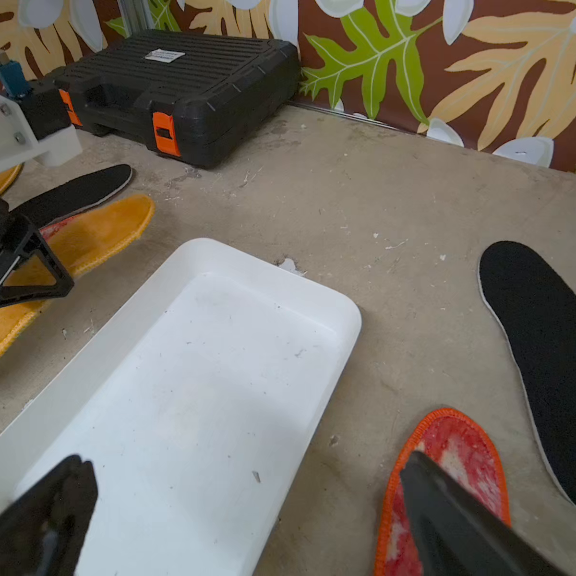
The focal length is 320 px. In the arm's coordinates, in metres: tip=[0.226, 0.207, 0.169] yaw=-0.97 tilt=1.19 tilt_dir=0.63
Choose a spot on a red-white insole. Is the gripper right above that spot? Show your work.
Red-white insole: pixel (451, 450)
Spot straight below the gripper: (260, 538)
Offset right in the picture: about 0.138 m
Offset up in the picture: about 0.047 m
Picture right, in the arm's axes = (cos(yaw), sin(yaw)) = (cos(-0.97), sin(-0.97)) = (0.565, -0.825)
Picture up, in the arm's axes = (-sin(yaw), cos(yaw)) = (0.825, 0.565)
Move = offset right * picture right + offset up * picture up = 0.138 * (0.565, -0.825) + 0.047 * (0.825, 0.565) = (0.117, -0.087) m
New position = tip + move = (0.226, 0.207) + (0.117, -0.087) = (0.343, 0.120) m
Distance to move = sqrt(0.117^2 + (-0.087)^2) = 0.146 m
Lined up (within 0.02 m)? 0.146 >= 0.02, so no
